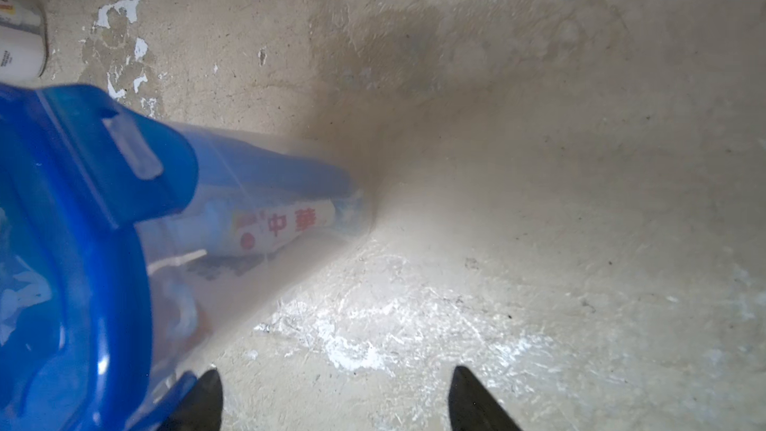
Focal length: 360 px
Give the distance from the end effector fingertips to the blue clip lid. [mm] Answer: Roughly 81 mm.
